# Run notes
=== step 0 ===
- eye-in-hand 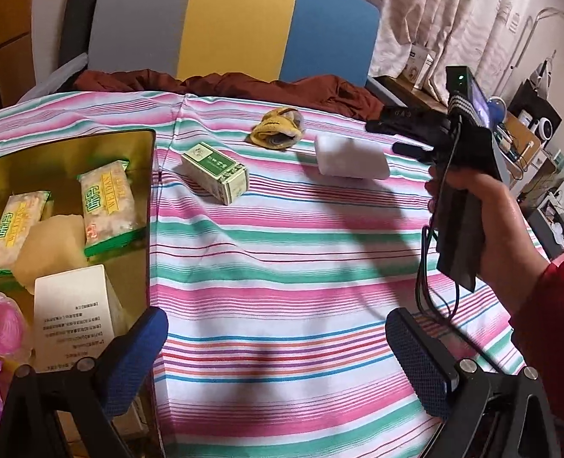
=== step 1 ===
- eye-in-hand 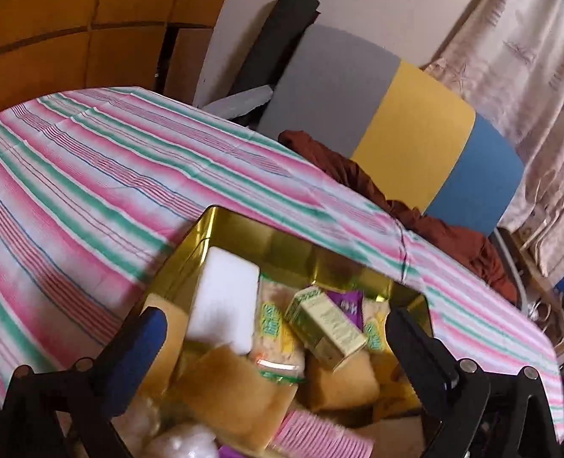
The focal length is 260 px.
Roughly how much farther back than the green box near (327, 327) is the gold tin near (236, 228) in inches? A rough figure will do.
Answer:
3 inches
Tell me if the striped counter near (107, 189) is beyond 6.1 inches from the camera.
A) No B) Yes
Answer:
B
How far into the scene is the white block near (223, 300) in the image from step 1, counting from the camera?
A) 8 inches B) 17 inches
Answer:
A
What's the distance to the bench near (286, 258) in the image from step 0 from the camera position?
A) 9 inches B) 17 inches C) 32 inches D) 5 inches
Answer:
A
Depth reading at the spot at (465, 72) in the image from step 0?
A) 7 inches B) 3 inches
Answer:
A
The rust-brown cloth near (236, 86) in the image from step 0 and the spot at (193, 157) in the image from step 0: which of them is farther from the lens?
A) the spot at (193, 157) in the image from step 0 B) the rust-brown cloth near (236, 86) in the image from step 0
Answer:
B
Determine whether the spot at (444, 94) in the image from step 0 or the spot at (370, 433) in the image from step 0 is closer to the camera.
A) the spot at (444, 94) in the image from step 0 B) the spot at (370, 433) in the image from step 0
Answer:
B
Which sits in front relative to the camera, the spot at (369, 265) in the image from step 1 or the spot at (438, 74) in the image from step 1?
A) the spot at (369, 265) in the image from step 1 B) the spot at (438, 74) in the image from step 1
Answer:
A
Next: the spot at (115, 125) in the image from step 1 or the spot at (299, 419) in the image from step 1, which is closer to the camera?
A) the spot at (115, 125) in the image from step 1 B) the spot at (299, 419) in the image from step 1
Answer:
B
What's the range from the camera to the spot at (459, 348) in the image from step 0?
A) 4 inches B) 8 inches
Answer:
B
